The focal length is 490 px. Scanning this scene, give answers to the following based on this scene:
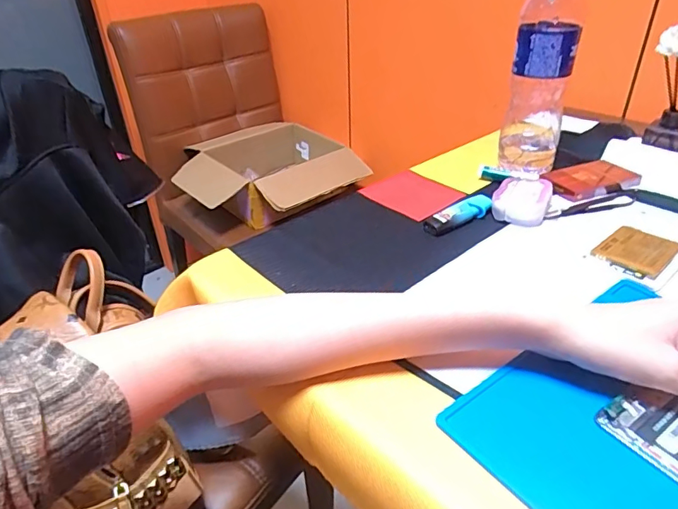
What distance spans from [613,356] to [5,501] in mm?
321

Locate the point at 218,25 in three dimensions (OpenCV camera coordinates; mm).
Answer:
(-311, -592, 1268)

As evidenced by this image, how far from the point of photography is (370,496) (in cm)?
29.7

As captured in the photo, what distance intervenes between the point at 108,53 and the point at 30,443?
110.0 cm

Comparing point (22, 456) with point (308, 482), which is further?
point (308, 482)

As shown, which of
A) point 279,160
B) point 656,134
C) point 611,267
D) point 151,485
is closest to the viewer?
point 611,267

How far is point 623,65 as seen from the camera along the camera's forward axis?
751 mm

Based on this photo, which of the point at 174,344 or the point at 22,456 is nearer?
the point at 22,456

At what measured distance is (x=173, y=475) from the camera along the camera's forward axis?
0.501 meters

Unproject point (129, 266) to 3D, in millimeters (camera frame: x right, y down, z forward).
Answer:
(-323, 18, 758)

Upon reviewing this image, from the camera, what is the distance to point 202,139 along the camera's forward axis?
1275mm

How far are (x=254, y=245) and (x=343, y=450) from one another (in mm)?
230

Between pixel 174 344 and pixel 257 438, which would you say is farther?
pixel 257 438

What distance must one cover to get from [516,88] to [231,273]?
375 mm

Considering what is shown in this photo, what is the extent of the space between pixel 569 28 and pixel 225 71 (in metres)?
0.986

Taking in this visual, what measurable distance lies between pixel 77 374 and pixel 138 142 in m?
1.076

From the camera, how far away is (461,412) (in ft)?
1.006

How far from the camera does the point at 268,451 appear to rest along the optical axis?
0.636 meters

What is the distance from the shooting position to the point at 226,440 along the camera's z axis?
58.1cm

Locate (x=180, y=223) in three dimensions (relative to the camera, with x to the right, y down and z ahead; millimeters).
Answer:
(-406, -79, 1260)

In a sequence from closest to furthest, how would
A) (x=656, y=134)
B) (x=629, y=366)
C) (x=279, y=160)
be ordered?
(x=629, y=366), (x=656, y=134), (x=279, y=160)

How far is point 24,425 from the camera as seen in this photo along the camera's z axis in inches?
8.76

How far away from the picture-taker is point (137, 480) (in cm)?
47.3
